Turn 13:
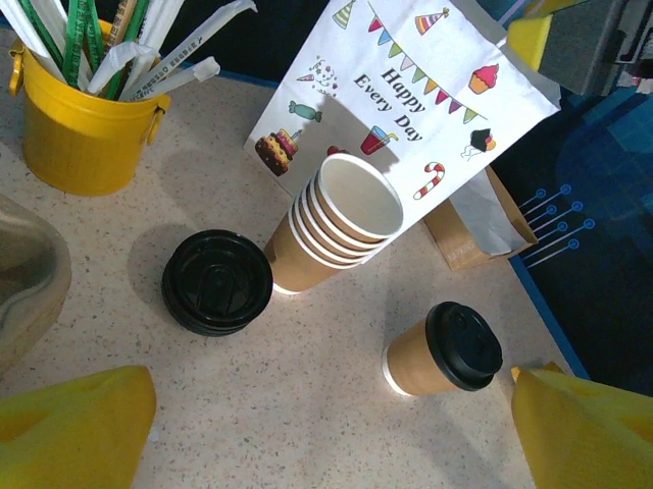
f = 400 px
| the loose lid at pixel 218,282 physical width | 9.5 cm |
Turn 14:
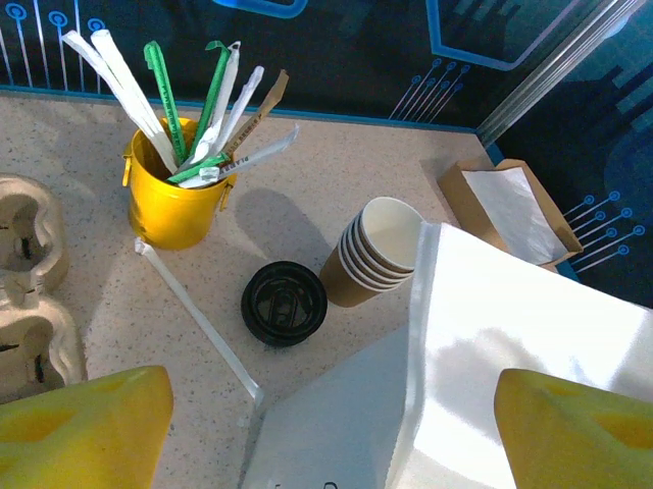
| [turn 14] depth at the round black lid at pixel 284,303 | 44.5 cm |
